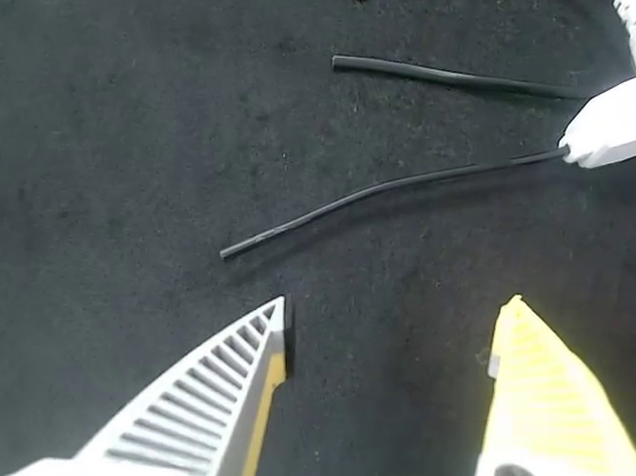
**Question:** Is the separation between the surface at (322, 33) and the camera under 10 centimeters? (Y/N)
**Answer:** N

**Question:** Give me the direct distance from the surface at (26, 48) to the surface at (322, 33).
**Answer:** approximately 12.4 centimeters

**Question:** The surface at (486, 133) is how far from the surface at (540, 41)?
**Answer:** approximately 4.9 centimeters

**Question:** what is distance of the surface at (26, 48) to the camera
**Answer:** approximately 21.7 centimeters

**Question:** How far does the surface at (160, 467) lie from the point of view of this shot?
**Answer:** approximately 7.9 centimeters

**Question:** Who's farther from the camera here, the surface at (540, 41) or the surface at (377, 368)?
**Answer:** the surface at (540, 41)

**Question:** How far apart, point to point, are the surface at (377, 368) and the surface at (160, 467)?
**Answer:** approximately 10.5 centimeters

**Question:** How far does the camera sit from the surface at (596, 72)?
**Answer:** approximately 20.6 centimeters

